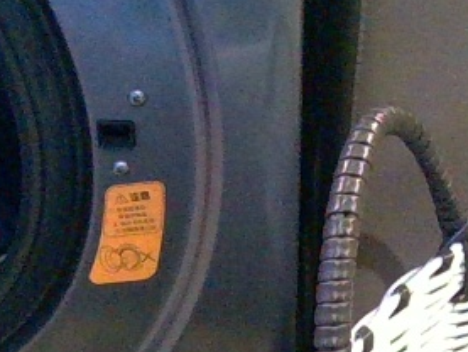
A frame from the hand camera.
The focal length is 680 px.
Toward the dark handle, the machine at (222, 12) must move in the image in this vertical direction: down.
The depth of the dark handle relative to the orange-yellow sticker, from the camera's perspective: closer.
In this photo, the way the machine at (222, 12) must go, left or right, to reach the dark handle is right.
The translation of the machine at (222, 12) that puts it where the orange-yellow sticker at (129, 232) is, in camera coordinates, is 4.9 cm to the left, 9.7 cm down and 6.1 cm forward.
